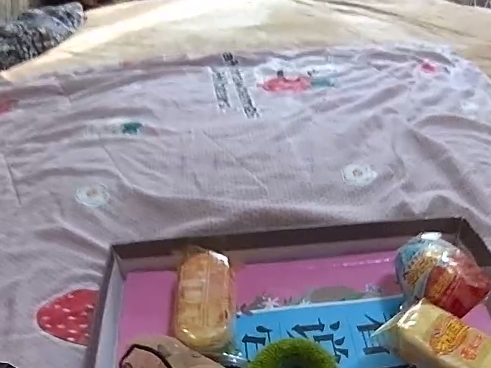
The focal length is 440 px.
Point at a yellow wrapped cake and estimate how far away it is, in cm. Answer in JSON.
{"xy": [450, 346], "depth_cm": 23.0}
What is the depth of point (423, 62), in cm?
69.4
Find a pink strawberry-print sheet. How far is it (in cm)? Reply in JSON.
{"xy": [221, 148], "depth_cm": 48.7}
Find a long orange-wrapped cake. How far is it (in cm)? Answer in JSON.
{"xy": [200, 298], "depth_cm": 30.7}
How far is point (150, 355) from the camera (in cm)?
23.6
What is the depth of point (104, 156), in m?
0.497
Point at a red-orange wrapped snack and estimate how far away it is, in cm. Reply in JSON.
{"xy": [440, 275], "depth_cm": 27.6}
